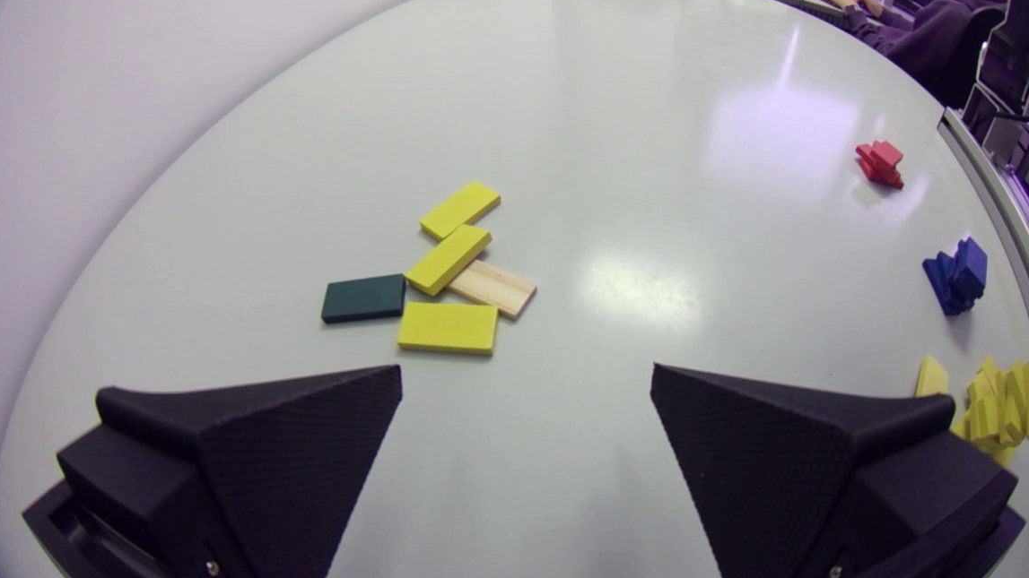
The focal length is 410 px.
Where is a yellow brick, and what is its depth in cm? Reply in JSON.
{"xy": [451, 255], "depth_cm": 18.9}
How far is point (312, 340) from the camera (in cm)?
17.5
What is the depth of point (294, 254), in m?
0.213
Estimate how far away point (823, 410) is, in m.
0.048
